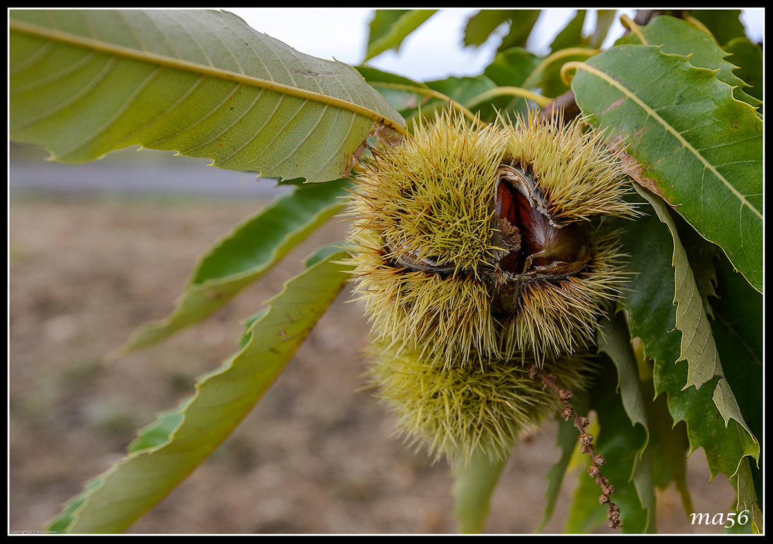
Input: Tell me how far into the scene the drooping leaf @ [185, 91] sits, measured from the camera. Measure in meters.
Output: Estimated at 0.161 meters.
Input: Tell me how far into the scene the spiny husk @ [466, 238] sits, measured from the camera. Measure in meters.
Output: Estimated at 0.173 meters.
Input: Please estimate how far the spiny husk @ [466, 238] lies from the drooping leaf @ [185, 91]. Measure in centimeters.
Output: Roughly 7.9 centimeters in a straight line.
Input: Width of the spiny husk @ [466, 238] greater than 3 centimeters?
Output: Yes.
